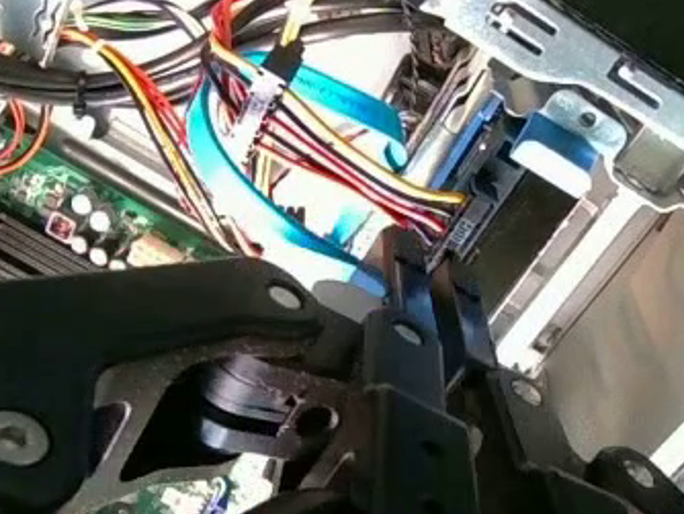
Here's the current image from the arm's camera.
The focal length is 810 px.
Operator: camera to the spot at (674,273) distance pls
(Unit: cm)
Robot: Approx. 26.7 cm
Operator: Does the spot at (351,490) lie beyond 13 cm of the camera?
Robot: No
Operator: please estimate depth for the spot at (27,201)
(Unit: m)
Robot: Approx. 0.346 m
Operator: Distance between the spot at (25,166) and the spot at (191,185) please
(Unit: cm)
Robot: Approx. 11.9 cm
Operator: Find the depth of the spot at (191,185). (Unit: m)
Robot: Approx. 0.256 m
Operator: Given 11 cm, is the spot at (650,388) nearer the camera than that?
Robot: No
